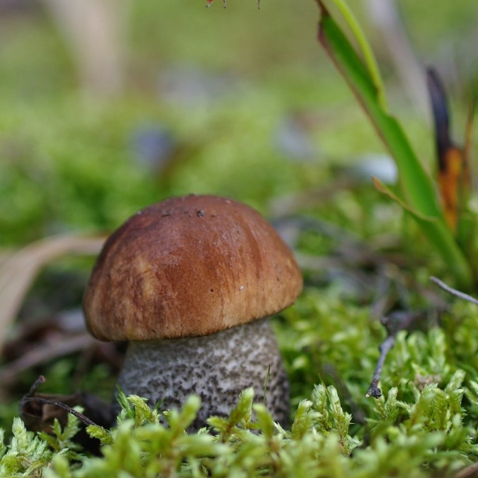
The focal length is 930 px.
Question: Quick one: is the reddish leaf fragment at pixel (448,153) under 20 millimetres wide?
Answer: Yes.

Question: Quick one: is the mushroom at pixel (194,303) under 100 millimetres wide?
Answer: Yes.

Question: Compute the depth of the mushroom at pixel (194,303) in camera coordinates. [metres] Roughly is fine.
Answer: 0.21 metres.

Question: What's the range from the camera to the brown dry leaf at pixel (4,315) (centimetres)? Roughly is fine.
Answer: 27 centimetres.

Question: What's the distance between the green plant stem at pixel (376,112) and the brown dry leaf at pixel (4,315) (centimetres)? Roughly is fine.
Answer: 12 centimetres.

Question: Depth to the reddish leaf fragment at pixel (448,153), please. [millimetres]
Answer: 246 millimetres.

